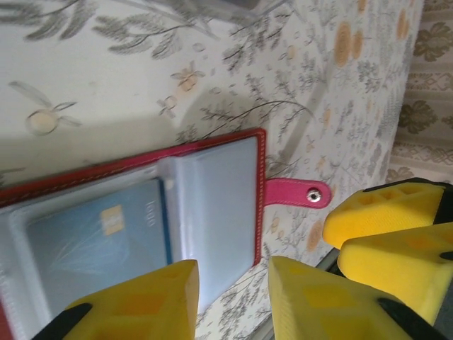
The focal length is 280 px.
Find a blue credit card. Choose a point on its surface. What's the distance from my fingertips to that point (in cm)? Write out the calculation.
Where the fingertips would meet: pixel (234, 271), depth: about 9.4 cm
Blue credit card: pixel (102, 242), depth: about 10.6 cm
Forward = object depth - fingertip depth = 10.6 - 9.4 = 1.2 cm
Right of the fingertips: about -5.1 cm
Down from the fingertips: about -0.6 cm
Total distance = sqrt(forward^2 + right^2 + down^2) = sqrt(1.2^2 + (-5.1)^2 + (-0.6)^2) = 5.3 cm
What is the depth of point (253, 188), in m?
0.179
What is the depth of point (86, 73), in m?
0.097
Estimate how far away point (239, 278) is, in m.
0.192
